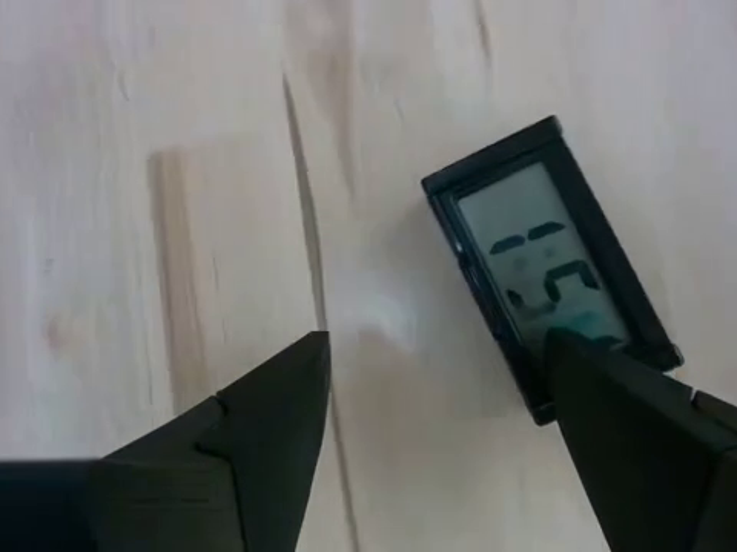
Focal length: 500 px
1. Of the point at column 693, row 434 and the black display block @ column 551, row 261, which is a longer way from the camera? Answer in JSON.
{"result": "black display block @ column 551, row 261"}
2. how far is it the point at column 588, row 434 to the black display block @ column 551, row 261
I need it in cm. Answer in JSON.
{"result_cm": 3.9}
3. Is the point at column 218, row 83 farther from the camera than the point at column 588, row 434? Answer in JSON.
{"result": true}
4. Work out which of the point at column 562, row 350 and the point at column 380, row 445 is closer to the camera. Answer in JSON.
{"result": "point at column 562, row 350"}
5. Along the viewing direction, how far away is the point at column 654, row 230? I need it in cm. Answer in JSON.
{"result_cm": 12.3}
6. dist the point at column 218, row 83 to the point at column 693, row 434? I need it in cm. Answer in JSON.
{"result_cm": 14.4}
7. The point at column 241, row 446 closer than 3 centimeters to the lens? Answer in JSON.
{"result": false}
